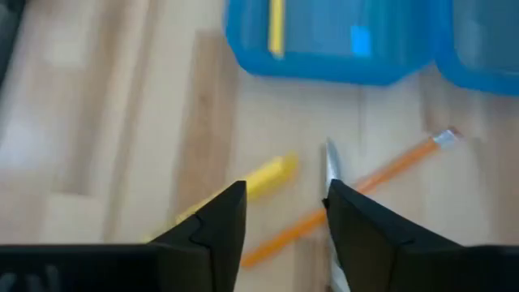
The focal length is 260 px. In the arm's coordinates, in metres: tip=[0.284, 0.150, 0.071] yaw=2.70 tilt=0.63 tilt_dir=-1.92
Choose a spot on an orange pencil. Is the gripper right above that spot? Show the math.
Orange pencil: at (369, 188)
Where the gripper would land: (284, 203)
Offset right in the picture ≈ 0.058 m
Offset up in the picture ≈ 0.010 m
Picture right, in the arm's axes = (cos(yaw), sin(yaw)) = (cos(2.70), sin(2.70)) = (-0.904, 0.427)
Picture up, in the arm's axes = (-sin(yaw), cos(yaw)) = (-0.427, -0.904)
Move = offset right × picture right + offset up × picture up = 0.058 × (-0.904, 0.427) + 0.010 × (-0.427, -0.904) = (-0.057, 0.016) m
Goal = tip + move = (0.284, 0.150) + (-0.057, 0.016) = (0.227, 0.166) m
Length of the move = √((-0.057)² + 0.016²) = 0.059 m
Lined up (within 0.02 m)? 0.059 ≥ 0.02, so no
